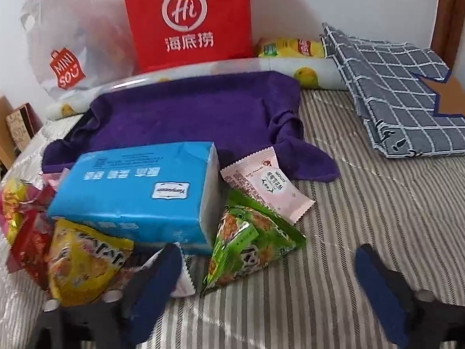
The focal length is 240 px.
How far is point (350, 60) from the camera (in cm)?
31.7
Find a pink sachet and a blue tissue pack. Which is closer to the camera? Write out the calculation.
Pink sachet: pixel (268, 187), depth ≈ 21.2 cm
Blue tissue pack: pixel (135, 191), depth ≈ 16.0 cm
Compare the depths: 16.0 < 21.2
Closer to the camera: blue tissue pack
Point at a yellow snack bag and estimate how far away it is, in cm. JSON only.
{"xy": [83, 262], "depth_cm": 11.3}
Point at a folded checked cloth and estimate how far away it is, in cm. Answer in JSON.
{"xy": [402, 93], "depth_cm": 32.2}
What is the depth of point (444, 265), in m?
0.170
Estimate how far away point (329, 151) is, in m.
0.282
